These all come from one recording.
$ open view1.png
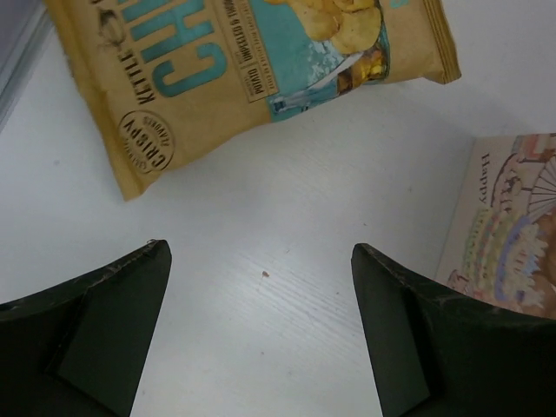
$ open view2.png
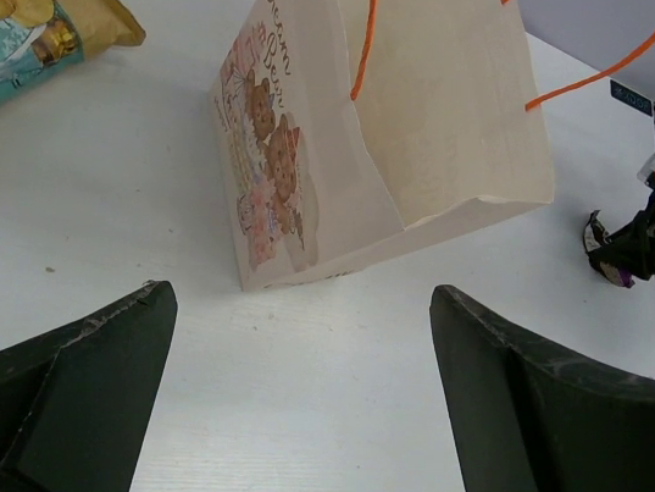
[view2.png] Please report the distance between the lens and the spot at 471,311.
116 millimeters.
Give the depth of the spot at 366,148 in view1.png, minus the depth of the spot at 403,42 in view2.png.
-85 millimeters.
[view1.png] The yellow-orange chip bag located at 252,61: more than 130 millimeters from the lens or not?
Yes.
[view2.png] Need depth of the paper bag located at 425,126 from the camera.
380 millimeters.
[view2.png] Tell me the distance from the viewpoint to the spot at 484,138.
329 millimeters.
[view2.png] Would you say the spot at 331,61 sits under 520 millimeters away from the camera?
Yes.
